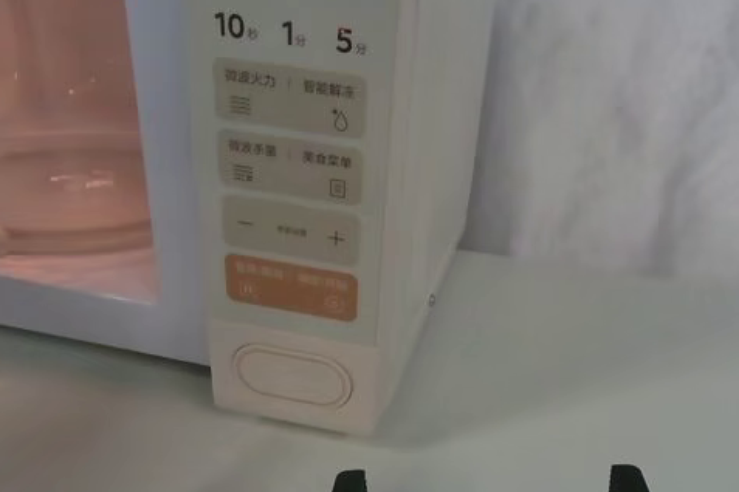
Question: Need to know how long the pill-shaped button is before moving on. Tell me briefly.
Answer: About 5.6 cm, I think.

